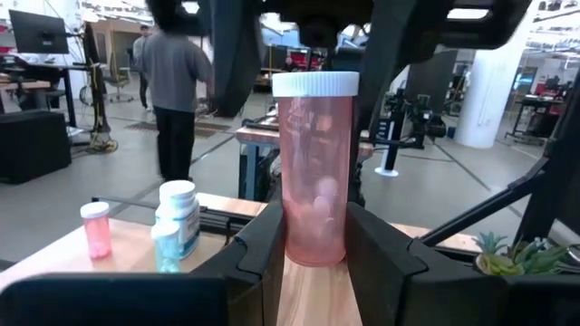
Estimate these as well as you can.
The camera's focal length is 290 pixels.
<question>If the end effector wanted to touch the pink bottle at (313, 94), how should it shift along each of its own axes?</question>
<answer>left: 0.4 cm, up: 4.5 cm and back: 0.7 cm</answer>
